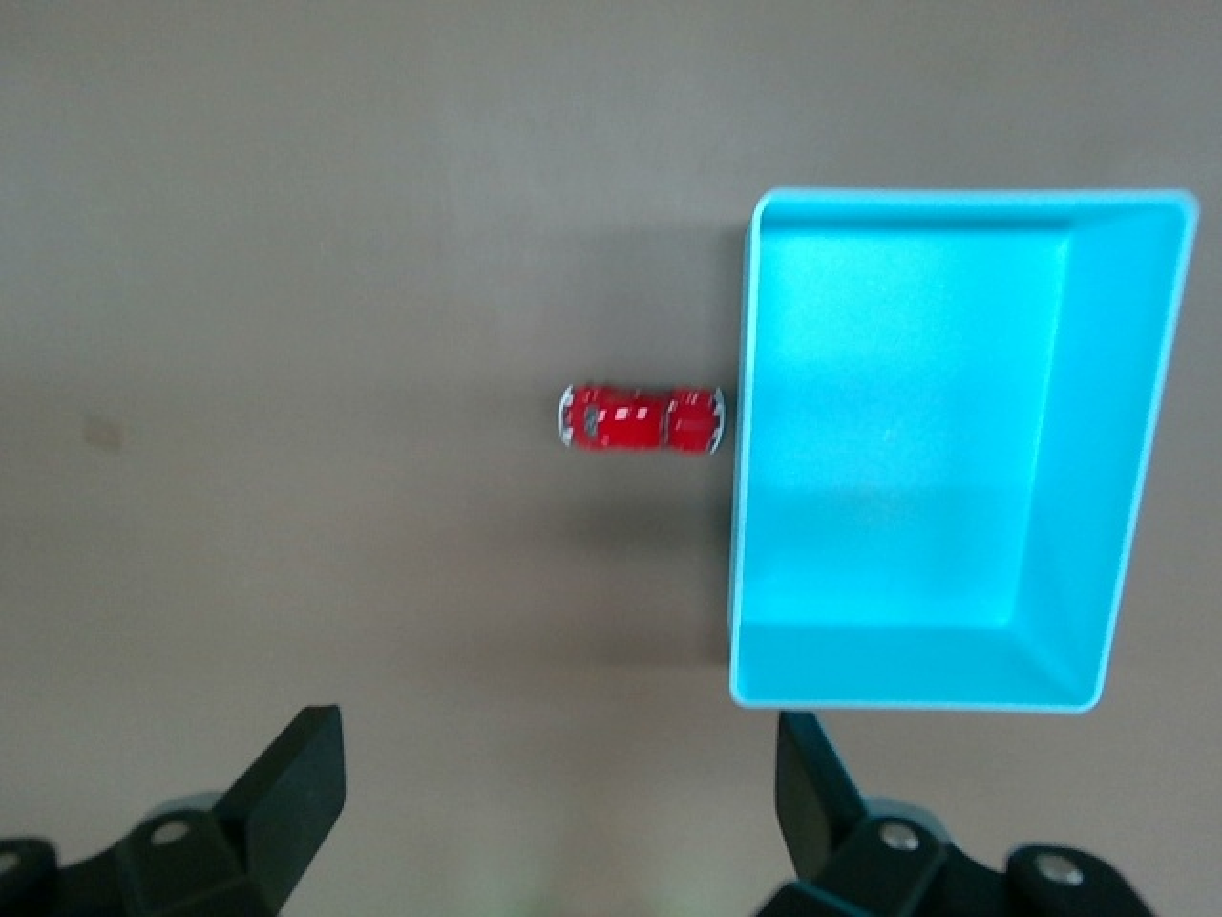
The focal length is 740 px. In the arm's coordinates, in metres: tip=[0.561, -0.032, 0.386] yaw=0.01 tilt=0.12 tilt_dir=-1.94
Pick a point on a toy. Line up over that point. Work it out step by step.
Toy: pixel (640, 419)
Going straight down, the gripper lands at: (617, 432)
Error right in the picture ≈ 0.015 m
Error up in the picture ≈ 0.009 m
Picture right, in the arm's axes = (cos(yaw), sin(yaw)) = (cos(0.01), sin(0.01)) = (1.000, 0.010)
Picture up, in the arm's axes = (-sin(yaw), cos(yaw)) = (-0.010, 1.000)
Move = error right * picture right + error up * picture up = 0.015 * (1.000, 0.010) + 0.009 * (-0.010, 1.000) = (0.015, 0.009) m
New position = tip + move = (0.561, -0.032) + (0.015, 0.009) = (0.576, -0.023) m
Distance to move = sqrt(0.015^2 + 0.009^2) = 0.017 m
Already lined up (within 0.02 m)? 0.017 < 0.02, so yes
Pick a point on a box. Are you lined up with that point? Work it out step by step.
Box: pixel (898, 438)
Going straight down, the gripper lands at: (617, 432)
Error right in the picture ≈ 0.202 m
Error up in the picture ≈ -0.011 m
Picture right, in the arm's axes = (cos(yaw), sin(yaw)) = (cos(0.01), sin(0.01)) = (1.000, 0.010)
Picture up, in the arm's axes = (-sin(yaw), cos(yaw)) = (-0.010, 1.000)
Move = error right * picture right + error up * picture up = 0.202 * (1.000, 0.010) + (-0.011) * (-0.010, 1.000) = (0.202, -0.009) m
New position = tip + move = (0.561, -0.032) + (0.202, -0.009) = (0.763, -0.041) m
Distance to move = sqrt(0.202^2 + (-0.009)^2) = 0.202 m
Lined up (within 0.02 m)? 0.202 >= 0.02, so no
